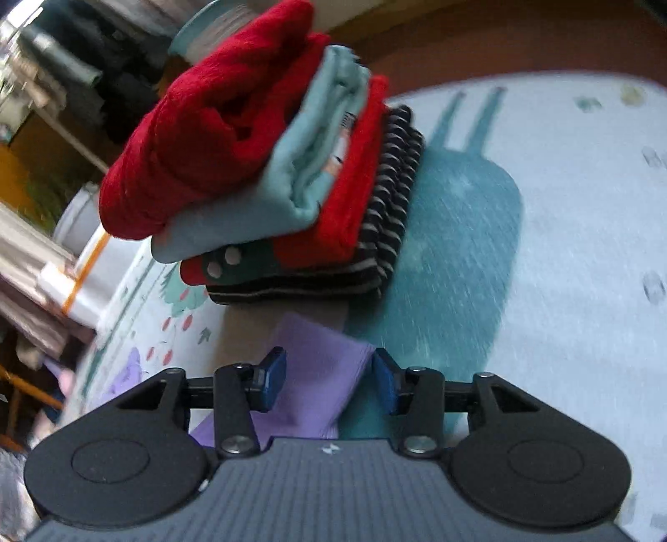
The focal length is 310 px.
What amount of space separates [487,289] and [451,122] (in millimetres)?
162

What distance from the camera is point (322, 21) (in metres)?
0.770

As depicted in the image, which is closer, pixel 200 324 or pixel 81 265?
pixel 200 324

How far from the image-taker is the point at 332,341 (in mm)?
148

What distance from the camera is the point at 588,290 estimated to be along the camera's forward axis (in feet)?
0.295

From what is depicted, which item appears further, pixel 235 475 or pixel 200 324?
pixel 200 324

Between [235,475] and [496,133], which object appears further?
[496,133]

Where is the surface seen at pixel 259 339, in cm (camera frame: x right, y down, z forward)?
(-5.0, 4.1, 21.7)

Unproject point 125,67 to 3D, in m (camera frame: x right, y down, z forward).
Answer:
(-0.697, -0.738, 0.694)

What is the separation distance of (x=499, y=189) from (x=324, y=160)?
0.098 m

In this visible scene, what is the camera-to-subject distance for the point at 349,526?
0.036 metres

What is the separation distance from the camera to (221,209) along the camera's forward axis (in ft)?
0.488

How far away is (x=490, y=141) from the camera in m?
0.172

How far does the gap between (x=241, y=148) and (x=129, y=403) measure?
0.108 metres

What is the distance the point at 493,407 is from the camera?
0.066 m

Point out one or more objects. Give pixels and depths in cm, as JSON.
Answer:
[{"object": "purple cuff", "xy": [317, 363], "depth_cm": 14.6}]

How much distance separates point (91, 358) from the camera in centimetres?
72.8
